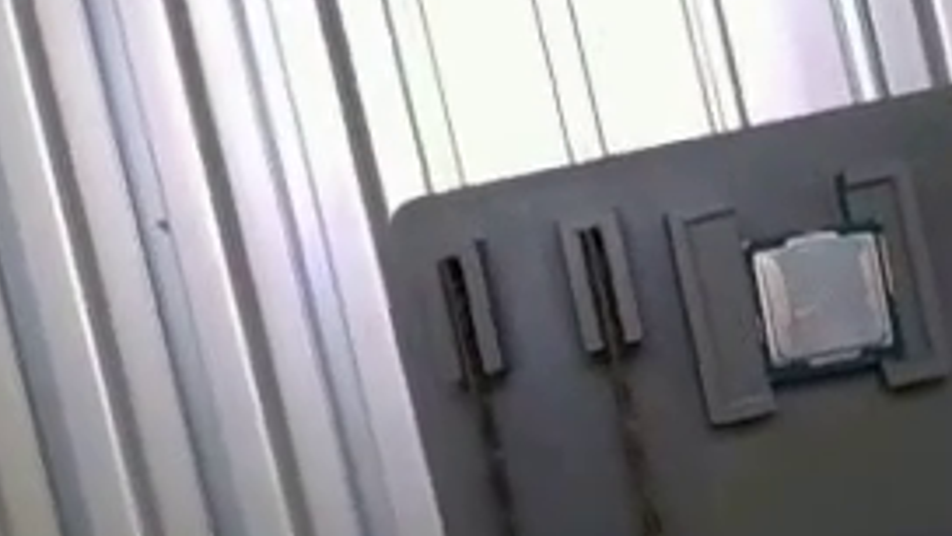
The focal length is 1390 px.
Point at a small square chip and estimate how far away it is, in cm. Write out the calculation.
Pixel: (820, 285)
Endpoints: (813, 232), (835, 370)
Size in the image = sqrt((835 - 813)^2 + (370 - 232)^2) = 140 px
True size: about 3.6 cm
Depth = focal length * true size / size in the image = 1390 * 3.6 / 140 = 35.7 cm
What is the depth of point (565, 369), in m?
0.365
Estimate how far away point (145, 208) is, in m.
0.372
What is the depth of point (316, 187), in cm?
37.1
